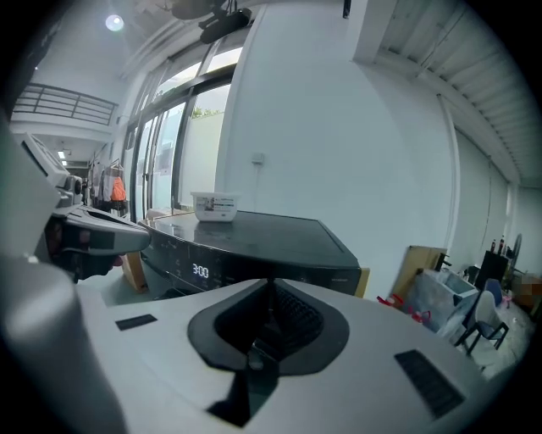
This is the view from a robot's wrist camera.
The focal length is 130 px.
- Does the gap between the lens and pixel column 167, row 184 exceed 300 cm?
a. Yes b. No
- b. No
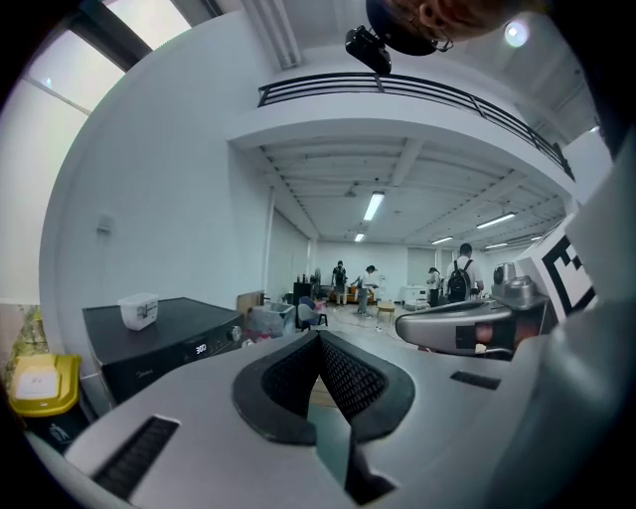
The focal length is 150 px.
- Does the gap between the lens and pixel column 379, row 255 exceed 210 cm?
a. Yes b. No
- a. Yes
